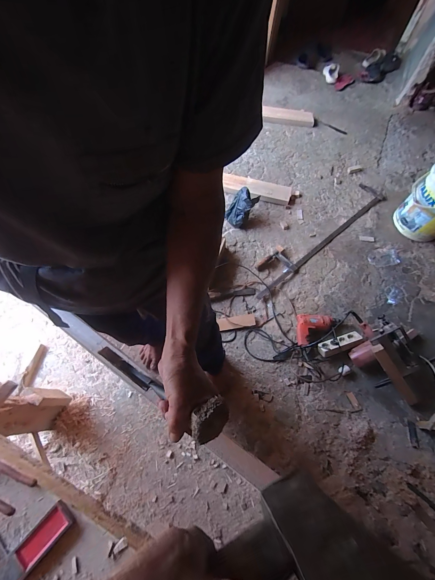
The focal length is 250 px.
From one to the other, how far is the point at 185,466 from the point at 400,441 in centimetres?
88.2

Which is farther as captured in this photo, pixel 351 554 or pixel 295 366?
pixel 295 366

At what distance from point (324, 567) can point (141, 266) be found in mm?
357

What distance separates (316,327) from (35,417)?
118.9cm

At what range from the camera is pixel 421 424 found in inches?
40.47

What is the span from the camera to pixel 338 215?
151.5cm

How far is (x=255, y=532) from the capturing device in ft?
0.62

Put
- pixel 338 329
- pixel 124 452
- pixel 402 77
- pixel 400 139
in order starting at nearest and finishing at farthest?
pixel 124 452, pixel 338 329, pixel 400 139, pixel 402 77

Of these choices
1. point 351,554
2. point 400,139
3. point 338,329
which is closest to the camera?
point 351,554

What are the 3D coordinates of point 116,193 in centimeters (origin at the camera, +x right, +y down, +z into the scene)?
(-9.1, -8.7, 22.5)

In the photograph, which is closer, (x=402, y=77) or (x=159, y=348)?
(x=159, y=348)

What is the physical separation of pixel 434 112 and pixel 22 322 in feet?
9.88

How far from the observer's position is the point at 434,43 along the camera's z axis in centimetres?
163.8

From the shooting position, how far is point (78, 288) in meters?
0.35

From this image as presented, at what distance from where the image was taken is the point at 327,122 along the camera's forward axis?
1.88m

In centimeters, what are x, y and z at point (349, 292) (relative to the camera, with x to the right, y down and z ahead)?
(69.4, 1.6, 131.4)

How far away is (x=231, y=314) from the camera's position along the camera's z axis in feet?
4.17

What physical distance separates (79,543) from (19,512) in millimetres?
114

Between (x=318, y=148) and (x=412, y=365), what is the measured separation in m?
1.48

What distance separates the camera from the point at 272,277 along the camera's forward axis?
53.51 inches

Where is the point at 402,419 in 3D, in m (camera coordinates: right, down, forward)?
(0.780, 0.545, 1.057)

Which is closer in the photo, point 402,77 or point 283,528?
point 283,528

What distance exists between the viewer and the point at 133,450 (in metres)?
1.01
